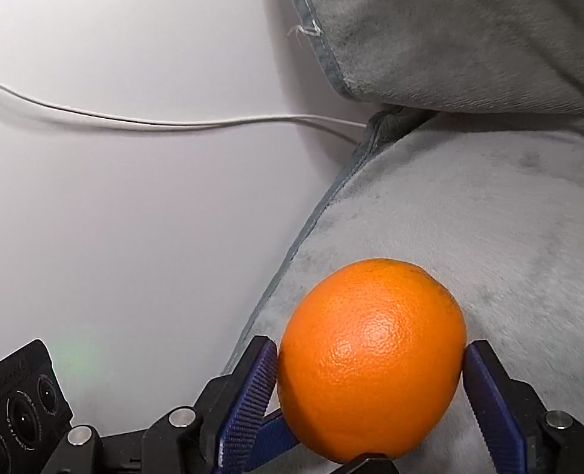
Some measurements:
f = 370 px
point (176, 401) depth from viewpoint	0.27 meters.
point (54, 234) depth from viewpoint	0.20 meters.
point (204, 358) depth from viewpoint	0.28 meters.
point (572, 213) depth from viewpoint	0.15 meters.
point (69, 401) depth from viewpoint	0.23 meters.
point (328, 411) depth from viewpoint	0.10 meters.
